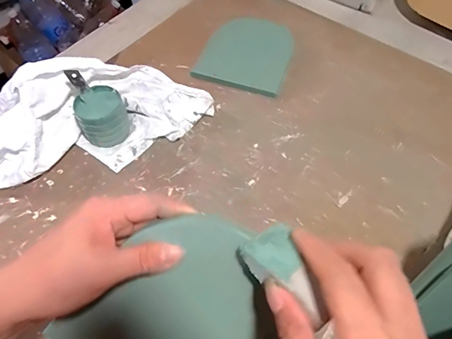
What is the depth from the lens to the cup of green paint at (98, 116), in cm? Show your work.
Edge pixels: (90, 87), (115, 145)
Physical size across the line of sight ≈ 9.0 cm
Apparent size = √((115 - 90)² + (145 - 87)²) = 63 px
Focal length ≈ 360 px
Depth = focal length × physical size / apparent size = 360 × 9.0 / 63 = 51.4 cm
